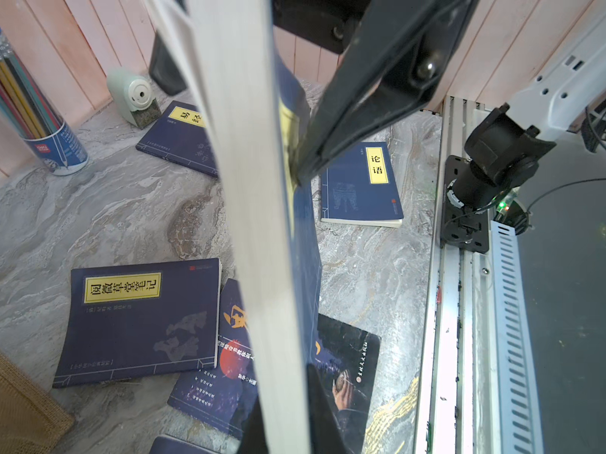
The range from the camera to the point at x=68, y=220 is 0.379 metres.
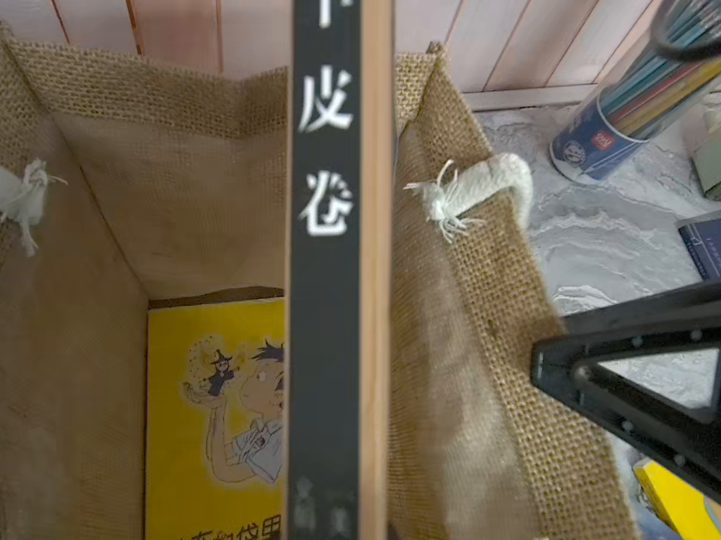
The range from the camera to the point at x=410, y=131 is 0.207 metres.
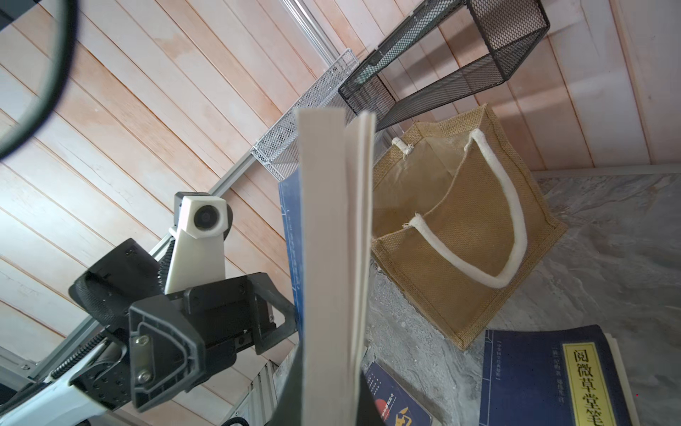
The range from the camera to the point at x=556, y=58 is 0.379 metres.
